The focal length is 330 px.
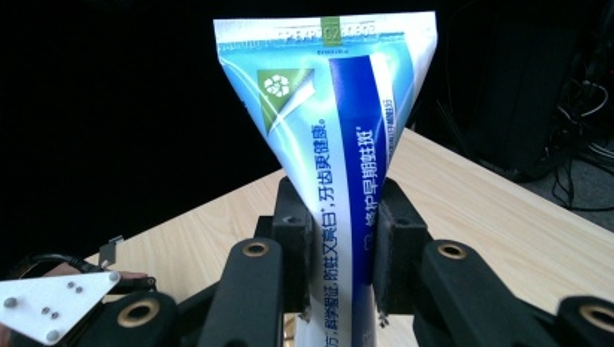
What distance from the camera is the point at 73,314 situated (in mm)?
230

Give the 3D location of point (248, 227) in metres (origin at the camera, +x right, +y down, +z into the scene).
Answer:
(-0.081, 0.073, 0.443)

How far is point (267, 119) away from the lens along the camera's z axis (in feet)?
0.271

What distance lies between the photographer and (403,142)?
54.4 centimetres

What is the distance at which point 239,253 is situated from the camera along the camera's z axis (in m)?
0.067

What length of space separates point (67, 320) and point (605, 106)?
5.801 ft

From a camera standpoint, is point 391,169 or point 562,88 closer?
point 391,169

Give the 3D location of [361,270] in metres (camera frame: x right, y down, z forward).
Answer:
(0.014, 0.026, 0.086)

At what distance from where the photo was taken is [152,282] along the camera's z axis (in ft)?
1.056

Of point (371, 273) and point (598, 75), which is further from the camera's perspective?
point (598, 75)

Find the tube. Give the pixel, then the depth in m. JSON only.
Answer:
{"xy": [339, 180], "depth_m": 0.082}

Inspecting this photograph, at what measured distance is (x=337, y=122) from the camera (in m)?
0.081

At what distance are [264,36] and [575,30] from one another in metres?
1.252

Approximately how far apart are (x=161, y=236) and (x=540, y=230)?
1.571 feet

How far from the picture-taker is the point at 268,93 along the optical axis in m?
0.082

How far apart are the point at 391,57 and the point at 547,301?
334mm

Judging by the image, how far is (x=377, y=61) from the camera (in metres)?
0.081
